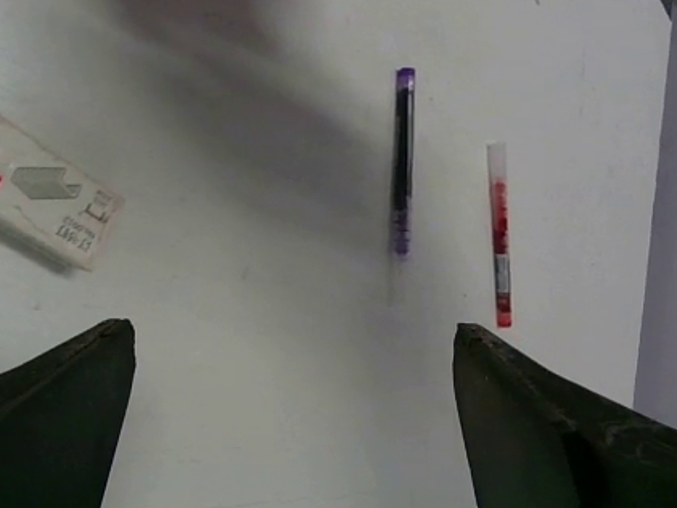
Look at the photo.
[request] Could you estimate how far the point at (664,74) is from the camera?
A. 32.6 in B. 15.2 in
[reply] A
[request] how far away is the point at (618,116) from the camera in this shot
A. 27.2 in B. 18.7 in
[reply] A
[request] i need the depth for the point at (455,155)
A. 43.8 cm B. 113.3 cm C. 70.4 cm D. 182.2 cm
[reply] A
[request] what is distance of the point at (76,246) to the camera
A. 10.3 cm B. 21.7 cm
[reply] B
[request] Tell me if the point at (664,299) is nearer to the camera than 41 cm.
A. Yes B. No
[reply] B
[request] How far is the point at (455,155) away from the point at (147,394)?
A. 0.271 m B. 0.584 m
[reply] A
